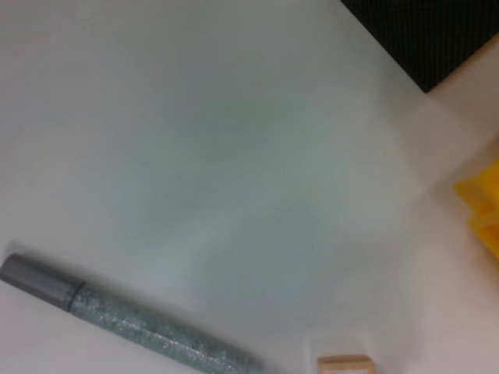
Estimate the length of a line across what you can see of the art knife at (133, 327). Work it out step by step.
Physical span ~ 1.5 cm
Opposite edges: (128, 340), (144, 305)
Apparent span = sqrt((144 - 128)**2 + (340 - 305)**2) = 38 px
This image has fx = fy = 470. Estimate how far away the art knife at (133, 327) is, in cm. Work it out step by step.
Depth = focal length * physical span / apparent span = 470 * 1.5 / 38 = 18.6 cm
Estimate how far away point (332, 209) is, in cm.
20.6
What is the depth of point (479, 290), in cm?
20.2
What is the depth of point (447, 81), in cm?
21.3
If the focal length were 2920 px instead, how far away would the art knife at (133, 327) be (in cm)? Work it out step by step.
Depth = focal length * physical span / apparent span = 2920 * 1.5 / 38 = 115.3 cm
